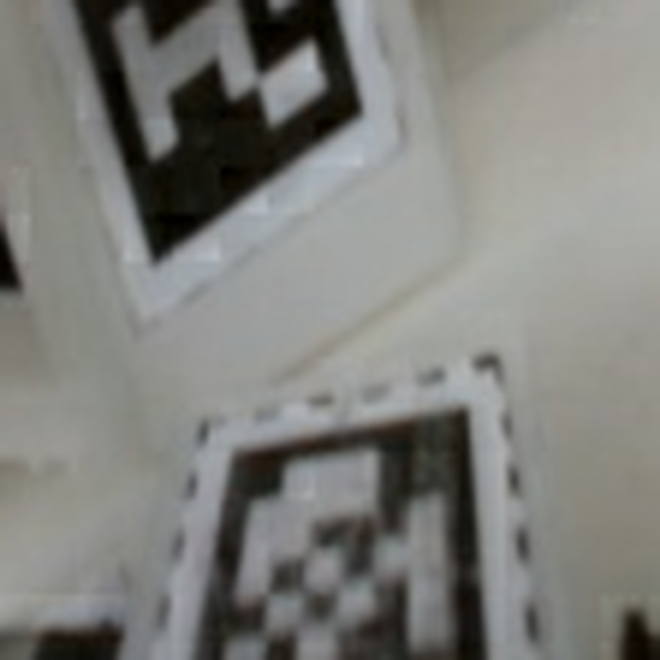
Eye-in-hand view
- What's the range from the camera to the spot at (x=419, y=222), in mm? A rough figure will do. Leave out the unit.
= 82
- Please tell me the depth of the spot at (x=163, y=26) as seen from the camera. Use mm. A rough figure will do. Leave out the unit.
= 79
- Tell me the distance between the spot at (x=115, y=561) and the spot at (x=157, y=264). Use mm. A rough figure will do. Leave out the unit.
= 16
